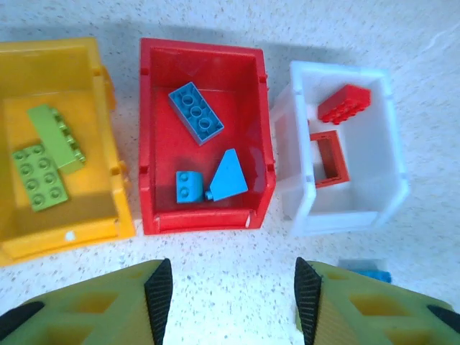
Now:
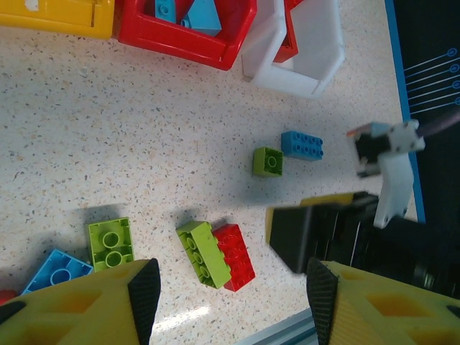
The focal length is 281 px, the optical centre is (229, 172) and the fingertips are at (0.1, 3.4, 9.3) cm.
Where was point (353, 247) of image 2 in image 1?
out of view
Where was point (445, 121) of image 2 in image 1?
out of view
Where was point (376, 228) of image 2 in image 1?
out of view
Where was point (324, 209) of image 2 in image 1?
out of view
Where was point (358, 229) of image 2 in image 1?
out of view
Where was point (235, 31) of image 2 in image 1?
[258, 197]
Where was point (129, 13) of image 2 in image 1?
[147, 218]
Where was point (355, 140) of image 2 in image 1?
out of view
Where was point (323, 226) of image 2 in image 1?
out of view
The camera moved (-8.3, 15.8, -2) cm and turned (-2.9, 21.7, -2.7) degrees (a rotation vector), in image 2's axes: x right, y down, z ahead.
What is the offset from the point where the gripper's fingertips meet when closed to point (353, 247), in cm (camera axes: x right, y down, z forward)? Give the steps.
Match in image 1: out of view, so can't triangulate
Estimated depth ≈ 19.3 cm
Right of the camera = (x - centre x) * depth / focal length = (353 - 229) * 19.3 / 281 = 8.5 cm
Down from the camera = (y - centre y) * depth / focal length = (247 - 172) * 19.3 / 281 = 5.2 cm
Offset = (right, down, depth) - fingertips = (8.5, 5.2, 19.3) - (0.1, 3.4, 9.3) = (8.4, 1.8, 10.0) cm
Would closing now pinch that exact spot? no
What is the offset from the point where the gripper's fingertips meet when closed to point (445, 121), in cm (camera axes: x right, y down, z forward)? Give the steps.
Match in image 1: out of view, so can't triangulate
Estimated depth ≈ 17.6 cm
Right of the camera ≈ 13.7 cm
Down from the camera ≈ -3.2 cm
Offset = (right, down, depth) - fingertips = (13.7, -3.2, 17.6) - (0.1, 3.4, 9.3) = (13.6, -6.6, 8.3) cm
Would closing now pinch that exact spot? no
